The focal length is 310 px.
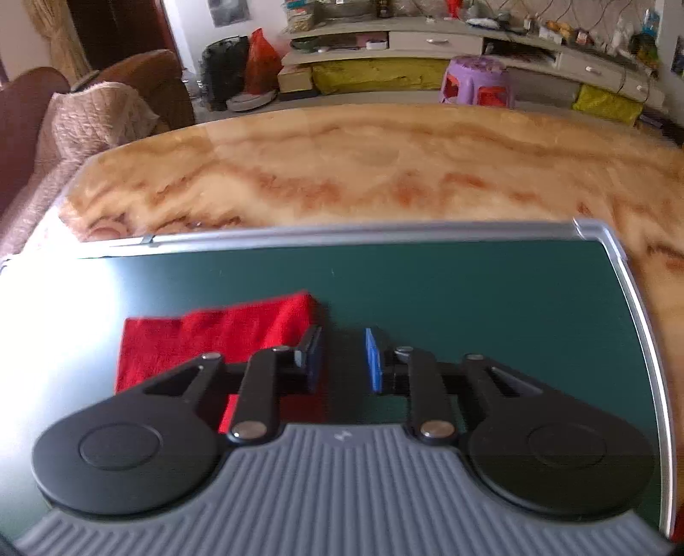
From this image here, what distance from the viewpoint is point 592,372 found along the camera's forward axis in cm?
15.7

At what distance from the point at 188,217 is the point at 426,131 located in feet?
0.944

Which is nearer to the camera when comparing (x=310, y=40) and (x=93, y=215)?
(x=93, y=215)

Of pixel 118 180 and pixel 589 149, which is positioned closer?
pixel 589 149

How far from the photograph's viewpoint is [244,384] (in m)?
0.072

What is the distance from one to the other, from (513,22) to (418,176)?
169.6cm

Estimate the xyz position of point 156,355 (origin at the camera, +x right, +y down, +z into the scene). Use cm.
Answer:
(-13.5, 6.5, 19.3)

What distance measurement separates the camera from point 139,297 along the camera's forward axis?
233 millimetres

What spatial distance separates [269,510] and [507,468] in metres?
0.037

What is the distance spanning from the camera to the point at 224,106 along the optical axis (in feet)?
5.138

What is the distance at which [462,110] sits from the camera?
1.269 ft

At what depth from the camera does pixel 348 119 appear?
390mm

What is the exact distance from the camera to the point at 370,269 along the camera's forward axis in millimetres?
226

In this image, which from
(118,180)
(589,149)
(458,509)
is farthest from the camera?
(118,180)

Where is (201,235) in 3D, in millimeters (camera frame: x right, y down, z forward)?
(-129, -26, 267)

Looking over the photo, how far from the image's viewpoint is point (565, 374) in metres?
0.161

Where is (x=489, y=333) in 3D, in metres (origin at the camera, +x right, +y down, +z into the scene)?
(0.091, 0.044, 0.186)

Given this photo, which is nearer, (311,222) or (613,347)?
(613,347)

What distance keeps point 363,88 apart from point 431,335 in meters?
1.579

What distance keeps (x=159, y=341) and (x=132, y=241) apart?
0.446 ft

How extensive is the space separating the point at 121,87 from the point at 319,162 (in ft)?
3.280

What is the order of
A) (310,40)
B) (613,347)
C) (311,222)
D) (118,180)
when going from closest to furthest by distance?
(613,347) → (311,222) → (118,180) → (310,40)

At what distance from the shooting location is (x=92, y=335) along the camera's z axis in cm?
21.3
